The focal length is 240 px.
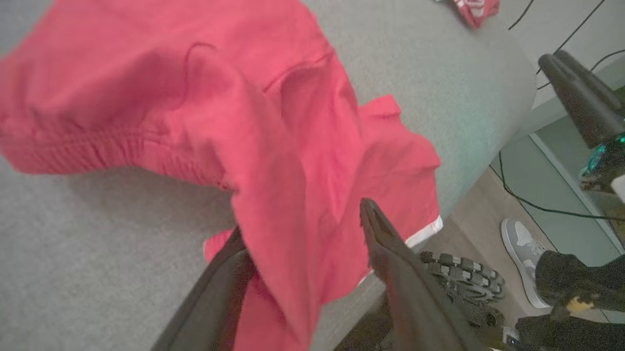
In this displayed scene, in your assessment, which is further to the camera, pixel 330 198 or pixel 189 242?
pixel 330 198

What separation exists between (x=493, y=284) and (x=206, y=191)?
0.518m

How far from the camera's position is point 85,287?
4.55 inches

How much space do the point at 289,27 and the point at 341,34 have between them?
109 mm

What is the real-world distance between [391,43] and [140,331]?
0.326m

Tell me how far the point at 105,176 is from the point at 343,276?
0.517ft

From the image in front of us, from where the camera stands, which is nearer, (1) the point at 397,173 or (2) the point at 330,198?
(2) the point at 330,198

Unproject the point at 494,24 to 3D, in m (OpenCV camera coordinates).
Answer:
(0.325, -0.289, 0.405)

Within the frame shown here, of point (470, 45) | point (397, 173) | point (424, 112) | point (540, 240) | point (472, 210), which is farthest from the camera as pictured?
point (540, 240)

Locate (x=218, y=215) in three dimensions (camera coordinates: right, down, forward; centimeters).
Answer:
(-5.8, 1.8, 14.8)

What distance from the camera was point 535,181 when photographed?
84.3 cm

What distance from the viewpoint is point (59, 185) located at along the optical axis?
0.403 ft

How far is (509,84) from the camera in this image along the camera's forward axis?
1.177 ft

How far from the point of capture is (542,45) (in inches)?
27.19

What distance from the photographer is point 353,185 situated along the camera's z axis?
0.160 meters

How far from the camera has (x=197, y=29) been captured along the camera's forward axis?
0.136 metres

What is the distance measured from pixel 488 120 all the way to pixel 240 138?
13.58 inches

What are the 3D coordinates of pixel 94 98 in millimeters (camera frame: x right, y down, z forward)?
(-87, -35, 91)

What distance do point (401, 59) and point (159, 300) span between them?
0.987 feet

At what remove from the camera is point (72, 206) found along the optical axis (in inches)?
4.82

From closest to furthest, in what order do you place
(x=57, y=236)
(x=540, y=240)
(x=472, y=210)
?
(x=57, y=236) < (x=472, y=210) < (x=540, y=240)

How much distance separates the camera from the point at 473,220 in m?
0.759
